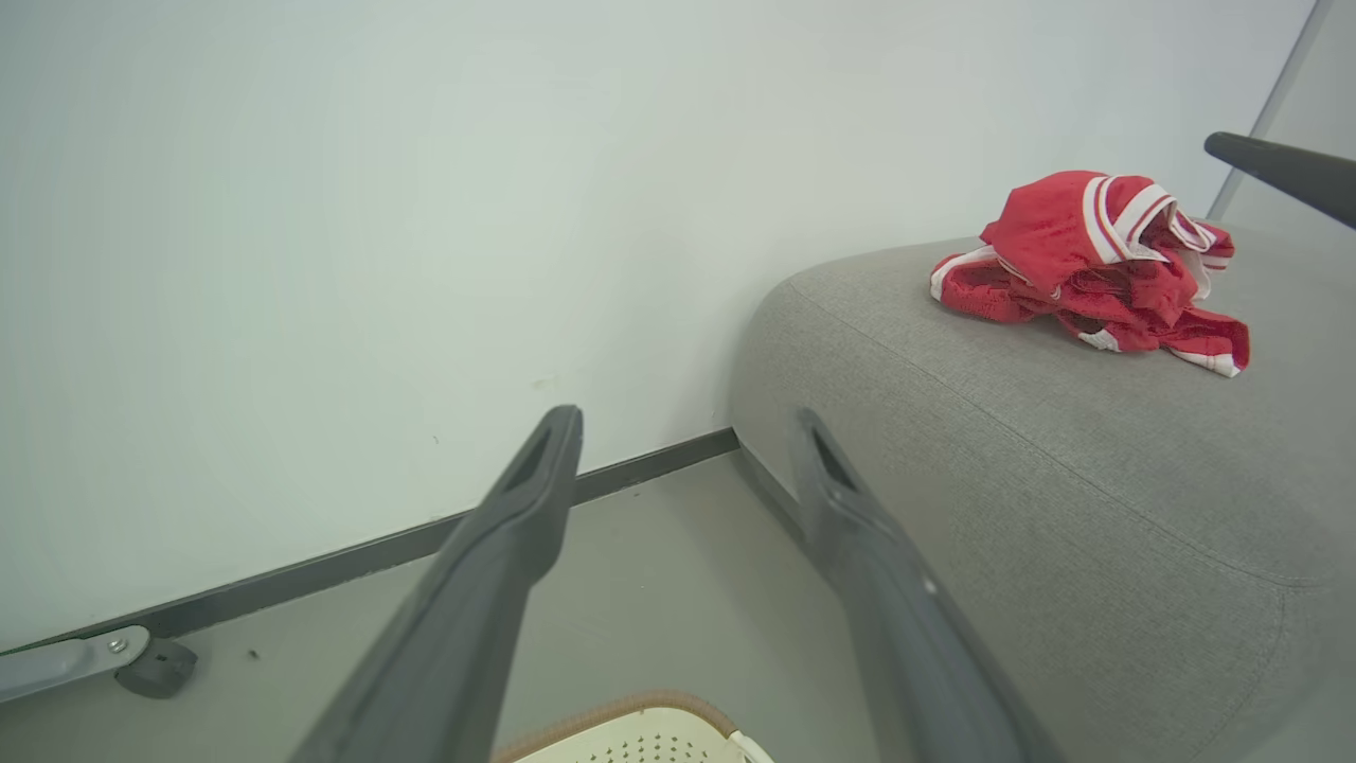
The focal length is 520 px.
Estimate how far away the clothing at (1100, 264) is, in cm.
42.8
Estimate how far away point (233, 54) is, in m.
0.342
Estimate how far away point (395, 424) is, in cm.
54.8
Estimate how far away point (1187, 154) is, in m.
1.061
